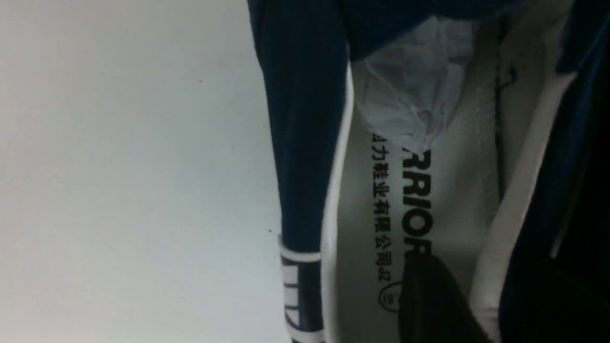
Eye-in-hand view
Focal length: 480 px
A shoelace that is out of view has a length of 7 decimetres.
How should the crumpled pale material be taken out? Pinch it lightly and pull it out slowly so that it doesn't tear.
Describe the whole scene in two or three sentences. The camera looks closely into a dark blue shoe with white trim, resting beside a plain pale surface. Its whitish insole carries dark lettering and Chinese characters, and some crumpled pale material is tucked inside. Dark shapes cover the lower right of the view.
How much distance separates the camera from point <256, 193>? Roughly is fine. 17cm
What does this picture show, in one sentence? It shows a close-up of the inside of a dark blue and white shoe with a printed insole.
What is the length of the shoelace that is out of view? The shoelace is 7 decimetres long.
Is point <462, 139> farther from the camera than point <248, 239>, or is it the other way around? point <248, 239>
